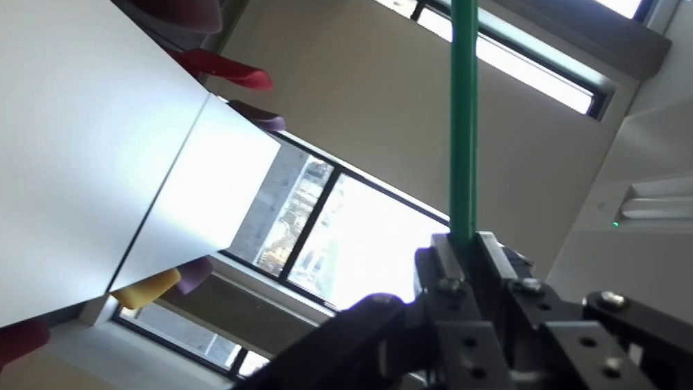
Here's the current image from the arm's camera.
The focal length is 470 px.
Is the point at x=193, y=268 further away from the camera than the point at x=386, y=127? True or false? false
camera to the point at x=507, y=101 distance pls 3.40 m
Tell me the distance from the camera to the point at x=154, y=279. 2.03 m
What is the distance between the camera and the point at x=186, y=104? 1.48 m
Estimate how far the point at x=507, y=101 lies from the point at x=203, y=138 in the physical scene. 2.42 m
Find the distance between the point at x=154, y=279 and the point at x=386, y=127. 1.99 m
Can you tell if the point at x=203, y=138 is more than 3 m away from the camera? True or false? false
is the point at x=615, y=59 further away than 5 m from cam
True or false? false
